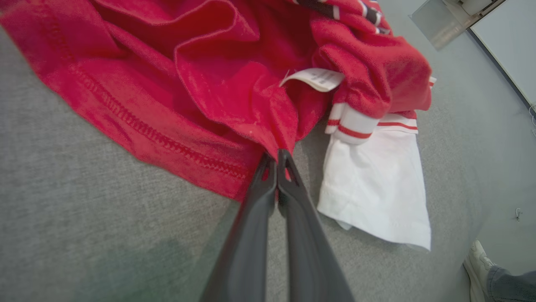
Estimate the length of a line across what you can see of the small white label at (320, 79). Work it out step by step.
Real size ≈ 2.6 cm
Endpoints: (290, 75), (340, 83)
Size in the image = √((340 - 290)² + (83 - 75)²) = 51 px
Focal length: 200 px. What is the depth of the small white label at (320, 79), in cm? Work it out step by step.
Distance from the camera = focal length × real size / size in the image = 200 × 2.6 / 51 = 10.2 cm
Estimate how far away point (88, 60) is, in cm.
9.6
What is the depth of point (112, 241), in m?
0.080
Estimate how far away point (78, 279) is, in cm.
7.2
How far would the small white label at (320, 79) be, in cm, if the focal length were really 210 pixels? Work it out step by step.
Distance from the camera = focal length × real size / size in the image = 210 × 2.6 / 51 = 10.7 cm
